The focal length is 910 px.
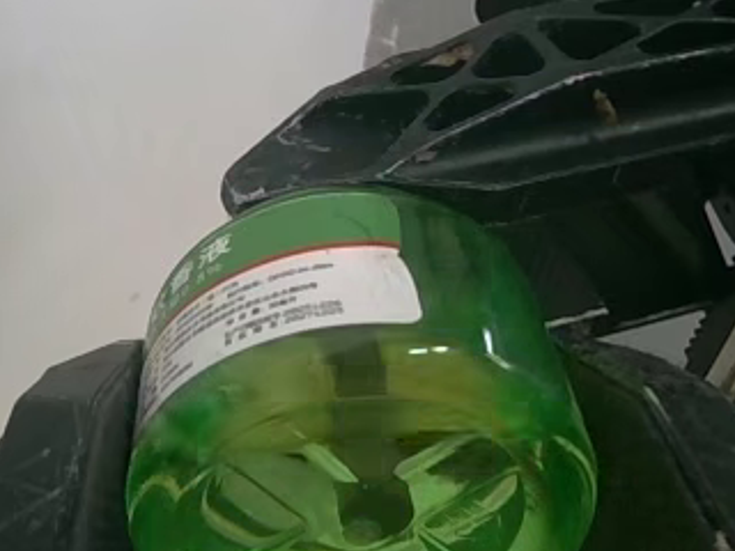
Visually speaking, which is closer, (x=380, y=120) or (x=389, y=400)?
(x=389, y=400)

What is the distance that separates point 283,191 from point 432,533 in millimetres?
37

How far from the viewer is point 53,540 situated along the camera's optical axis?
61 mm

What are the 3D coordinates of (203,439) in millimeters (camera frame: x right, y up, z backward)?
(-13, -13, -71)

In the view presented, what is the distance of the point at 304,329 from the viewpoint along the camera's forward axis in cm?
7.2

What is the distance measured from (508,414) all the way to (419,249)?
17 mm

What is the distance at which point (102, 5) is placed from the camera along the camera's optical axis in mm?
278

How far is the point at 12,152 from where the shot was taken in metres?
0.245

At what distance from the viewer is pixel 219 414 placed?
2.79 inches

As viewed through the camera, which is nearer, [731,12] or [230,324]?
[230,324]

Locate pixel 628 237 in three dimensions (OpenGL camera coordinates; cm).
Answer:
(3.4, 0.5, -12.6)

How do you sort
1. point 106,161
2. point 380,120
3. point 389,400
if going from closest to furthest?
1. point 389,400
2. point 380,120
3. point 106,161

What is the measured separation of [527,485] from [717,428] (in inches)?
0.61

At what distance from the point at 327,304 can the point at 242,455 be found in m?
0.014

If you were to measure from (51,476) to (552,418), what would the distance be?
40mm

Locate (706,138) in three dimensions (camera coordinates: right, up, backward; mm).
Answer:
(38, 16, -108)

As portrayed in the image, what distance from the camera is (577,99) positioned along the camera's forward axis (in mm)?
101

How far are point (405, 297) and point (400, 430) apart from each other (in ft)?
0.035

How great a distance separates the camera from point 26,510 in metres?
0.063

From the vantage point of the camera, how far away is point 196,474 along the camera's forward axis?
0.238 feet

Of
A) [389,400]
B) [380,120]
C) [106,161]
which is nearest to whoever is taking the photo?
[389,400]

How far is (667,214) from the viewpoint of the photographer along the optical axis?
0.407ft
